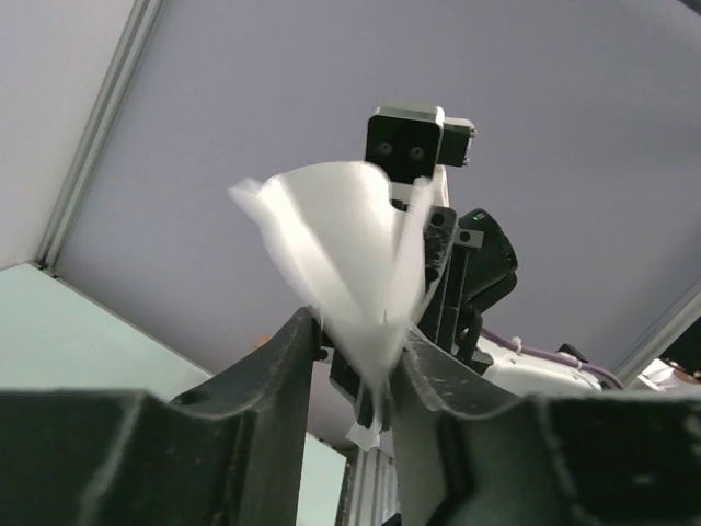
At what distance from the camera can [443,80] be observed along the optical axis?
27.19 inches

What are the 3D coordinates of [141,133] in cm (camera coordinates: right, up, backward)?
(-38.3, 24.0, -76.6)

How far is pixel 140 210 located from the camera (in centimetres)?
80.9

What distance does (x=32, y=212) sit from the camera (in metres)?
0.747

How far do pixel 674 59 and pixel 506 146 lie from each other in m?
0.271

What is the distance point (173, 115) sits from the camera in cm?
75.2

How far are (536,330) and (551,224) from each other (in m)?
0.200

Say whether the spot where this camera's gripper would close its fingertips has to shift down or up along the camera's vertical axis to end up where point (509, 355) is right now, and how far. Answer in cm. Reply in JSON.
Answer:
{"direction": "down", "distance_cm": 6.6}

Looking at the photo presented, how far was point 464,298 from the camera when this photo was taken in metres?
0.322

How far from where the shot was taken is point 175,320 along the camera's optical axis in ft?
2.831

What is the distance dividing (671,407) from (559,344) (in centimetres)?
85.2

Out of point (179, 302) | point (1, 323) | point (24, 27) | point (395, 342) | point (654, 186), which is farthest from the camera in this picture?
point (179, 302)

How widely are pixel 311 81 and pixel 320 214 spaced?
638 mm

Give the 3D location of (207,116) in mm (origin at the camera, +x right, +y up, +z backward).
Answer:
(-258, 262, -747)

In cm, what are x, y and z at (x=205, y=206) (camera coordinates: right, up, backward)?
(-27.7, 11.1, -79.3)

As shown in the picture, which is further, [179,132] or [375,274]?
[179,132]

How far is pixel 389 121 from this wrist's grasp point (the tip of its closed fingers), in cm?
13.7

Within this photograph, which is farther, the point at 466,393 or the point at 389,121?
the point at 389,121

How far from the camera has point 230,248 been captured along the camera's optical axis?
810 millimetres

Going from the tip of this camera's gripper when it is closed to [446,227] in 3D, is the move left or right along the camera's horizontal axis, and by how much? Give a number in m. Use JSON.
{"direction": "right", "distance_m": 0.051}

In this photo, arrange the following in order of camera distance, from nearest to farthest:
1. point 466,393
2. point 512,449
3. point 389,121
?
point 512,449 < point 466,393 < point 389,121

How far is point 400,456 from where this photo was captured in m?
0.106

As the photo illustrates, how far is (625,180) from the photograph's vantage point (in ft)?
2.311

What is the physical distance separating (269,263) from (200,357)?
259 millimetres

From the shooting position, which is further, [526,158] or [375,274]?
[526,158]

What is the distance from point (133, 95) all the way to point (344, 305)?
792mm

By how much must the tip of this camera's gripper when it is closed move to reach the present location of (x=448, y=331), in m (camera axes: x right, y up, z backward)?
(0.058, -0.021, -0.105)
